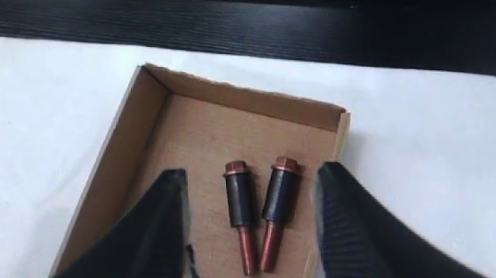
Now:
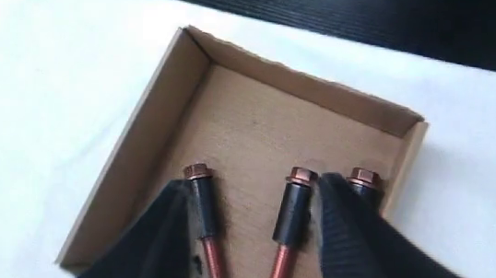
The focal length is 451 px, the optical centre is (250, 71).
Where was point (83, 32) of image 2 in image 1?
[49, 85]
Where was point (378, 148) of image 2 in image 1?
[318, 143]
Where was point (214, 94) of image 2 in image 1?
[174, 120]
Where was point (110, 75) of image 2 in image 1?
[78, 118]
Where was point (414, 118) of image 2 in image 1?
[338, 110]
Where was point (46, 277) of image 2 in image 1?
out of view
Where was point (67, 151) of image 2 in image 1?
[45, 192]
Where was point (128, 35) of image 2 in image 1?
[91, 81]
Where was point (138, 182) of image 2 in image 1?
[115, 206]
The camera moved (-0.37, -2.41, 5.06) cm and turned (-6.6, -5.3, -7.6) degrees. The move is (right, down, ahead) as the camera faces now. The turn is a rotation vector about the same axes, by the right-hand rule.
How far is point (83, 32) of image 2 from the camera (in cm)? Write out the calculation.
Match in image 1: (49, 85)
Lens distortion: small
Without the rotation = (49, 85) rotated by (6.6, 5.3, 7.6) degrees = (99, 10)
Disparity in y = 10 - 32 = -22 px
Pixels from centre = 10 - 71 = -61 px
Depth = (focal length × move down - pixels from centre × move ahead) / disparity = (451 × (-2.41) - (-61) × 5.06) / (-22) = (-1086.91 - (-308.66)) / (-22) = -778.25 / (-22) = 35.4 cm
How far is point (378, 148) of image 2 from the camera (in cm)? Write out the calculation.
Match in image 1: (318, 143)
Lens distortion: small
Without the rotation = (318, 143) rotated by (6.6, 5.3, 7.6) degrees = (353, 102)
Disparity in y = 102 - 148 = -46 px
Pixels from centre = 102 - 71 = 31 px
Depth = (focal length × move down - pixels from centre × move ahead) / disparity = (451 × (-2.41) - 31 × 5.06) / (-46) = (-1086.91 - 156.86) / (-46) = -1243.77 / (-46) = 27.0 cm
